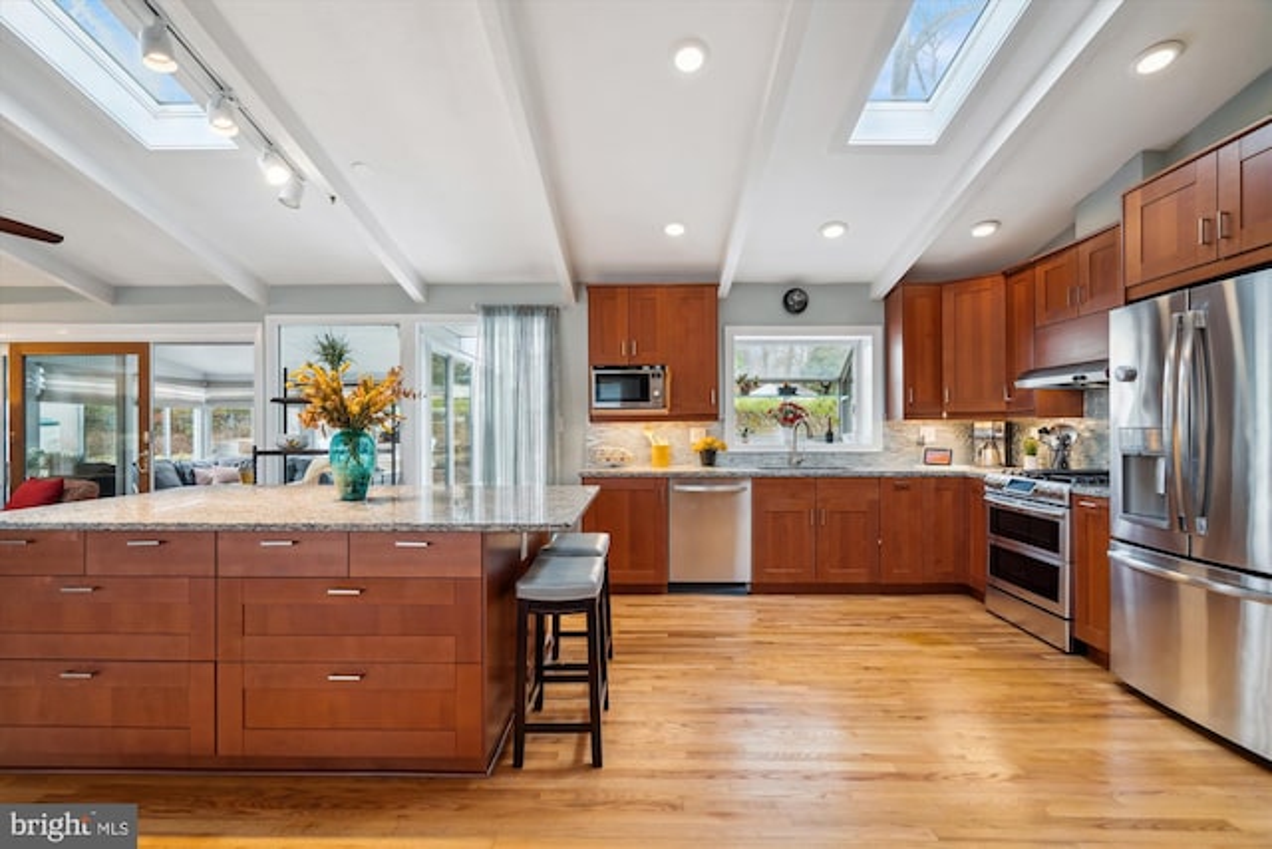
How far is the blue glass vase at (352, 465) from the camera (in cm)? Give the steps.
Endpoints: (352, 429), (352, 501)
Real span ~ 30.3 cm
Span in pixels = 501 - 429 = 72 px
Focal length ~ 570 px
Distance = focal length * real span / span in pixels = 570 * 30.3 / 72 = 239.9 cm
